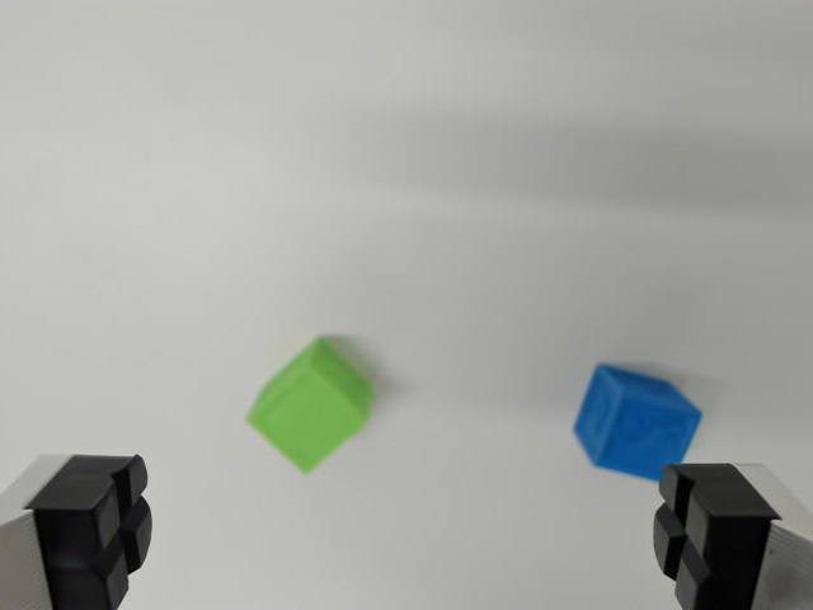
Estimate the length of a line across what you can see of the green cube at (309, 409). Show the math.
True span ≈ 7.3 cm
Opposite edges: (275, 444), (352, 367)
Span in the image = √((352 − 275)² + (444 − 367)²) = 109 px
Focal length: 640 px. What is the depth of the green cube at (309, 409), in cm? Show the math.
Depth = focal length × true span ÷ span in the image = 640 × 7.3 ÷ 109 = 42.9 cm
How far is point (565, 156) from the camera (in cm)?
41.7
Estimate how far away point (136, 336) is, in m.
0.44
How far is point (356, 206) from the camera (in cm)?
42.2
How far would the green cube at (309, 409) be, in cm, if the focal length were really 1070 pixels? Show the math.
Depth = focal length × true span ÷ span in the image = 1070 × 7.3 ÷ 109 = 71.7 cm
